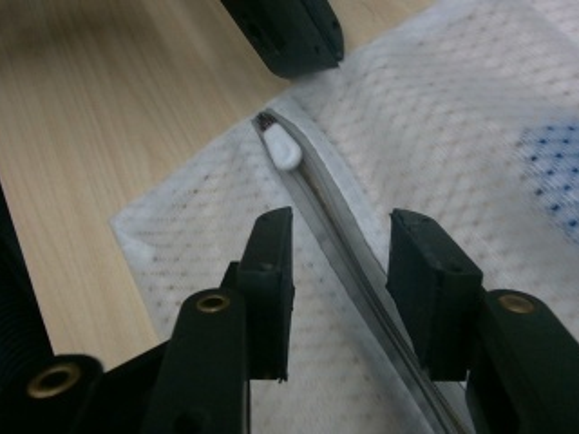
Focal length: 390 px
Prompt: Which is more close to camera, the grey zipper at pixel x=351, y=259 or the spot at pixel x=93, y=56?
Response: The grey zipper at pixel x=351, y=259, by the look of it.

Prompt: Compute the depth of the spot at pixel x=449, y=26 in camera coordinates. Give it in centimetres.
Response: Around 15.7 cm.

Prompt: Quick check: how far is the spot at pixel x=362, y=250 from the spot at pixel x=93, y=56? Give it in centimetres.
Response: 15.8 cm or so.

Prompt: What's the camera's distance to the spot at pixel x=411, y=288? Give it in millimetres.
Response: Depth: 84 mm.

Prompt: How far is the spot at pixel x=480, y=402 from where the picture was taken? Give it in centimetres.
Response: Approximately 6.5 cm.

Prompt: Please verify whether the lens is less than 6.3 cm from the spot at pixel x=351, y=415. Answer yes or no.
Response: no

